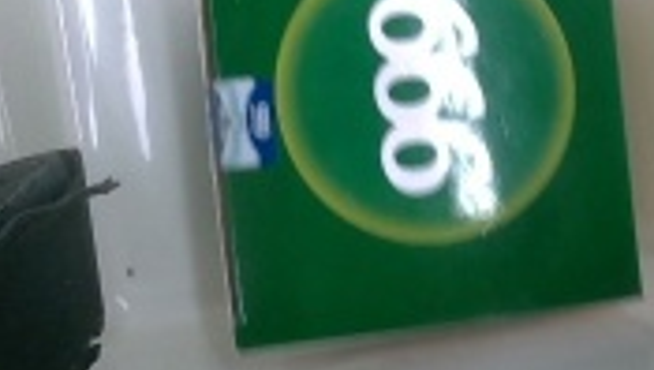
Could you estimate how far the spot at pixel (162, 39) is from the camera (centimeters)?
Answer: approximately 22 centimeters
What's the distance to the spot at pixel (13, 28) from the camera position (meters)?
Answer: approximately 0.22 meters
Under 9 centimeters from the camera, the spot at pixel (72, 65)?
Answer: no
